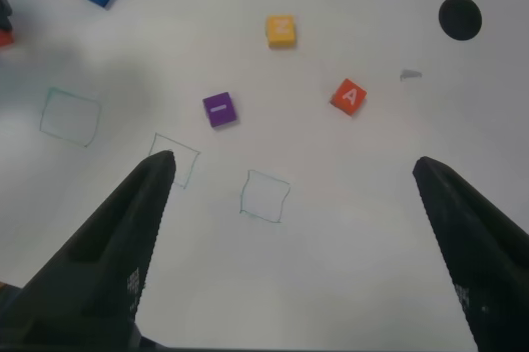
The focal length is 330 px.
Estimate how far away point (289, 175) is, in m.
0.374
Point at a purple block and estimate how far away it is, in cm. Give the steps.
Position in the image: (218, 106)
Opposite edges: (215, 95), (224, 123)
Size in pixels = √((224 − 215)² + (123 − 95)²) = 29 px
True size ≈ 3.3 cm
Distance = focal length × true size / size in pixels = 330 × 3.3 / 29 = 37.6 cm
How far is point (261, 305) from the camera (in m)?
0.361
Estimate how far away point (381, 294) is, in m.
0.377
